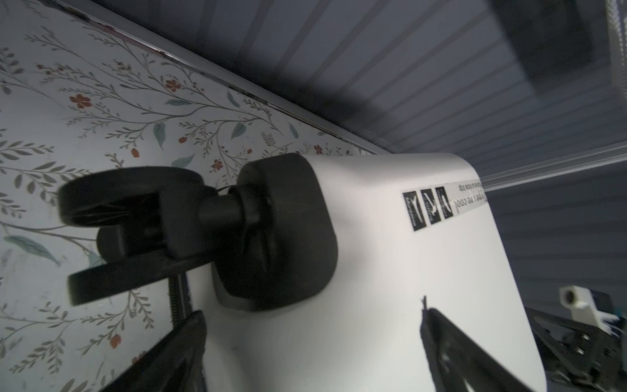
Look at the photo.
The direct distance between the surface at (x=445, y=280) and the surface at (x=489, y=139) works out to 0.528 m.
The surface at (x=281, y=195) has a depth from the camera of 0.107 m.
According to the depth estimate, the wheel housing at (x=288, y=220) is 0.106 m from the camera.
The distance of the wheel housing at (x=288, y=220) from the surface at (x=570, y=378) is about 0.485 m.
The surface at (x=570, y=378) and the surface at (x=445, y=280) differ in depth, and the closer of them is the surface at (x=445, y=280).
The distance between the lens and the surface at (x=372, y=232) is 0.133 m.
